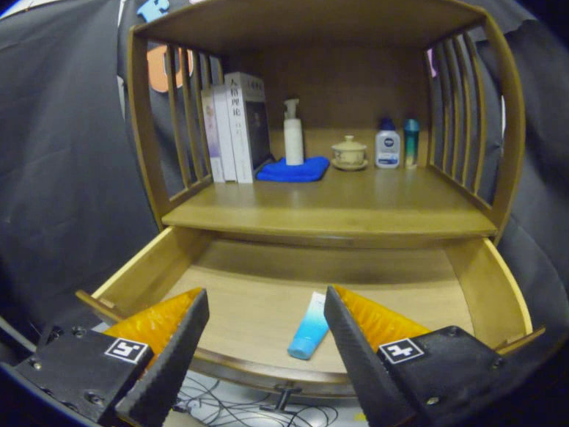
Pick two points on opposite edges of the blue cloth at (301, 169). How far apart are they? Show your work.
Physical size ≈ 15.4 cm
Opposite edges: (258, 172), (326, 168)
Size in pixels = sqrt((326 - 258)^2 + (172 - 168)^2) = 68 px
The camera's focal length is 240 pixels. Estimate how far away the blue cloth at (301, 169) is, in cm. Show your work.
Depth = focal length * physical size / size in pixels = 240 * 15.4 / 68 = 54.4 cm
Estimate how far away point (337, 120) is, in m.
0.554
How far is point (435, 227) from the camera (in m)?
0.256
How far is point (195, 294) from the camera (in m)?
0.134
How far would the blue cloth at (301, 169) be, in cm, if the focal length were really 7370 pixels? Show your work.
Depth = focal length * physical size / size in pixels = 7370 * 15.4 / 68 = 1669.1 cm
